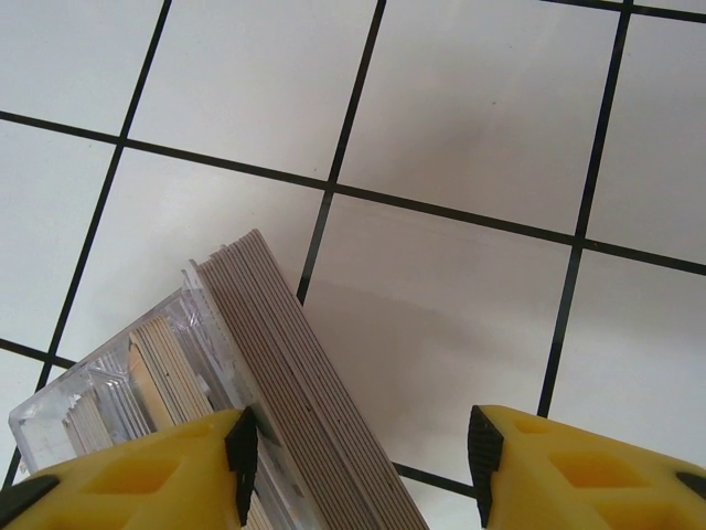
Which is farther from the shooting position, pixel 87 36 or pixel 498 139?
pixel 87 36

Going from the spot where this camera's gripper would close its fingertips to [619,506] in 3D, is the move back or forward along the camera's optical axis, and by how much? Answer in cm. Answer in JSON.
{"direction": "back", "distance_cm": 3.7}

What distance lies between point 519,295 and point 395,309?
0.156 ft

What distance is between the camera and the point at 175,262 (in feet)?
0.606

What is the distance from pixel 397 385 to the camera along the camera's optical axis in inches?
6.59

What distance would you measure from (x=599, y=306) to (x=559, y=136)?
0.068m

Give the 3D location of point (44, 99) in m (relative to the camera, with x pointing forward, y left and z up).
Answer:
(0.204, 0.146, 0.080)

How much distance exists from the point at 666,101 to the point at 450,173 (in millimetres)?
88

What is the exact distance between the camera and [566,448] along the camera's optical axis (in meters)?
0.070

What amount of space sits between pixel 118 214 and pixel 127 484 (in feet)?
0.493

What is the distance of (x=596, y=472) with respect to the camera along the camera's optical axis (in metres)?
0.070

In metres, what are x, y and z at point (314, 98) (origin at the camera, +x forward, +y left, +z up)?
(0.187, 0.016, 0.074)

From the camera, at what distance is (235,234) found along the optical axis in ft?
0.601

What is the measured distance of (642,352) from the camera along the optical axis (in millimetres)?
158

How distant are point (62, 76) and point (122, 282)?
0.106 m

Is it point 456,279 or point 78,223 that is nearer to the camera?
point 456,279

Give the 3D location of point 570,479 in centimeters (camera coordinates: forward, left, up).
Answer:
(7.0, -3.5, -3.4)

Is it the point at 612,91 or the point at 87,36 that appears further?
the point at 87,36

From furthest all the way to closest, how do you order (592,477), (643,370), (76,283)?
(76,283) > (643,370) > (592,477)

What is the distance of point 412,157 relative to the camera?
0.179 m

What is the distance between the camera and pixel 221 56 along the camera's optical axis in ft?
0.642

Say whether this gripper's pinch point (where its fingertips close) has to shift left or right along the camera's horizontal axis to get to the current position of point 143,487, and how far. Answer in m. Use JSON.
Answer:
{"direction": "left", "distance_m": 0.037}

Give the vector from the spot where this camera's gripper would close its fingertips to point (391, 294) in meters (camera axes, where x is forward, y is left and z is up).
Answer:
(0.079, -0.013, 0.025)

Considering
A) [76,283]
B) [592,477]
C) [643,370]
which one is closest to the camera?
[592,477]

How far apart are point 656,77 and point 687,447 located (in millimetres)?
140

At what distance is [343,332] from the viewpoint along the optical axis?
17.3cm

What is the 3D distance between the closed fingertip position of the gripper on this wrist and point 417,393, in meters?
0.078
